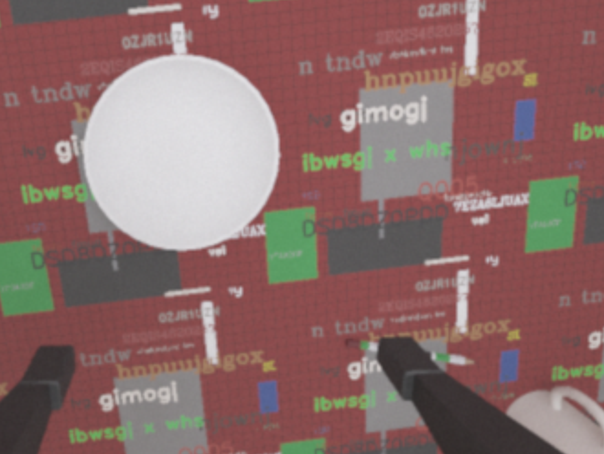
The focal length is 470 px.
1. I'm trying to figure out if the pencil seen at 436,356 or the bowl seen at 182,152 is closer to the camera. Which?
the bowl
2. I'm trying to figure out if the point at 528,54 or the point at 151,44 is closer to the camera. Which?
the point at 151,44
3. I'm trying to figure out if the mug seen at 590,442 or the point at 138,191 is closer to the camera. Which?
the point at 138,191
4. I'm trying to figure out if the point at 506,259 or the point at 222,32 is closer to the camera. Which?
the point at 222,32
